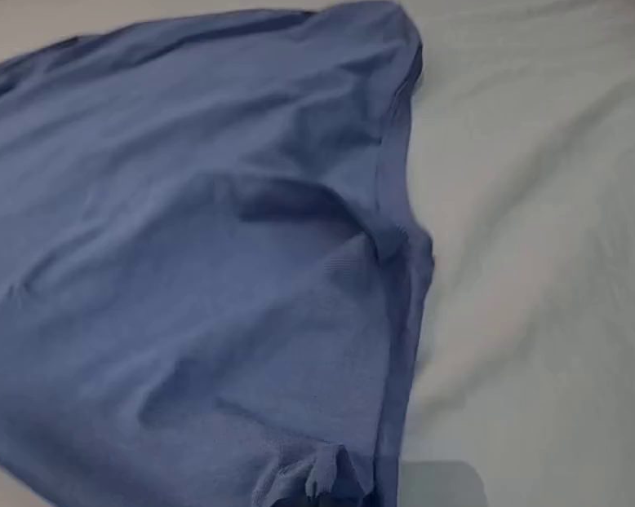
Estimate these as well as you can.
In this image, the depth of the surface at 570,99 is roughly 33.9 centimetres.
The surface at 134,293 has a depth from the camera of 22.3 centimetres.
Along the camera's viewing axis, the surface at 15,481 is 16.1 centimetres out.
